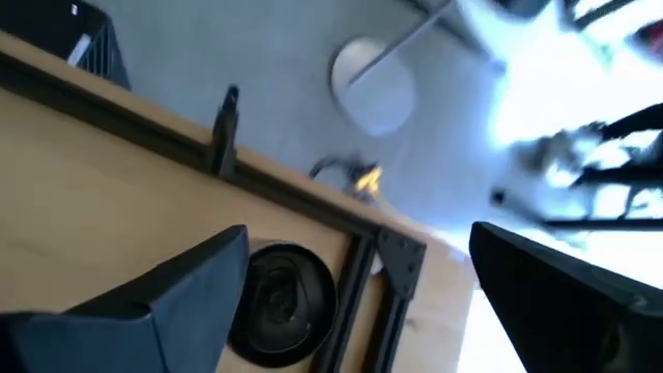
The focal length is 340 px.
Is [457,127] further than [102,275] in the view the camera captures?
Yes

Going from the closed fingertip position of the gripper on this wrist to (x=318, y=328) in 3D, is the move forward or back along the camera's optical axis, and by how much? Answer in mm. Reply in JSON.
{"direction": "forward", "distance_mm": 60}

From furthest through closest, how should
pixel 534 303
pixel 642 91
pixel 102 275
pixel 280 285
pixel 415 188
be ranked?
1. pixel 642 91
2. pixel 415 188
3. pixel 102 275
4. pixel 280 285
5. pixel 534 303

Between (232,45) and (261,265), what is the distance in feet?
3.95

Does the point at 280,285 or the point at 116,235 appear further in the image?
the point at 116,235

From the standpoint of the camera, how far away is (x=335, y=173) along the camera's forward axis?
1.30m

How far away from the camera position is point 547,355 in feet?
0.25

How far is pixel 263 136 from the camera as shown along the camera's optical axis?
1.20 metres

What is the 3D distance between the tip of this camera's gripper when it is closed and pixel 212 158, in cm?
20.6

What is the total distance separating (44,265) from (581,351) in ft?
1.02

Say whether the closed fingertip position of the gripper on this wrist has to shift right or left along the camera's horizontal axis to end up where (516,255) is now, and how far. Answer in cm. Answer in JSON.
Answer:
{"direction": "right", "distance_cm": 3.7}

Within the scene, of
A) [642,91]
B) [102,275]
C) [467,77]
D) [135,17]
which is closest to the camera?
[102,275]

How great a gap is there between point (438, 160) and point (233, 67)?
937 mm

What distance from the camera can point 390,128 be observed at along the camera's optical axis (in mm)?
1427

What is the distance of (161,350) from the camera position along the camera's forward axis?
6.0 cm

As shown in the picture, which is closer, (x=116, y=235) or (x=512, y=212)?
(x=116, y=235)

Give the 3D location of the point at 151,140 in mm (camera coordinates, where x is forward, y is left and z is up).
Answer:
(271, 143, 37)

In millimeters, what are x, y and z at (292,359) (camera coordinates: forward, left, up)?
(159, 18, -82)

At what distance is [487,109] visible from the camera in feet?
5.52

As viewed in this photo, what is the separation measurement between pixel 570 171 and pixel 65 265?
82.69 inches

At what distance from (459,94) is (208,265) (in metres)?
1.73

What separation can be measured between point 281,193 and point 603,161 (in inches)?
82.37

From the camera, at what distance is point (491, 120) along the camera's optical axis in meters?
1.68

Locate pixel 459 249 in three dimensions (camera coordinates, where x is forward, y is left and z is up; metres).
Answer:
(0.401, -0.154, -0.075)

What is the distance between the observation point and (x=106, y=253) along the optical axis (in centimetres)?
25.8

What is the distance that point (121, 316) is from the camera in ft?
0.17

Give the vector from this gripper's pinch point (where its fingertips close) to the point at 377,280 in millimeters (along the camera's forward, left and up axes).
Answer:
(239, -39, -78)
